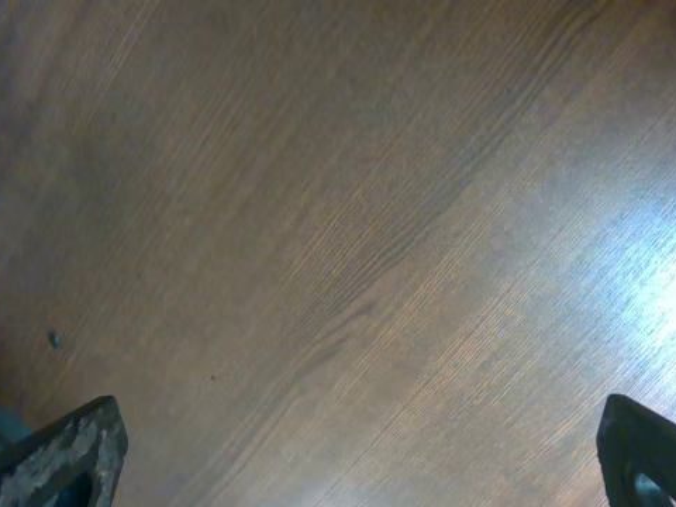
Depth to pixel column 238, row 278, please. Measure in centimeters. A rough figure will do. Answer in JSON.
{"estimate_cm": 38}
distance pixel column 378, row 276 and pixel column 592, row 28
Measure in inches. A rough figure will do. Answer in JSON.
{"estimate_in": 9}
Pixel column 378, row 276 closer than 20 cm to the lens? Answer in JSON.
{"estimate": false}
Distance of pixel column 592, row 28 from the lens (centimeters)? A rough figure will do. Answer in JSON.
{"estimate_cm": 31}
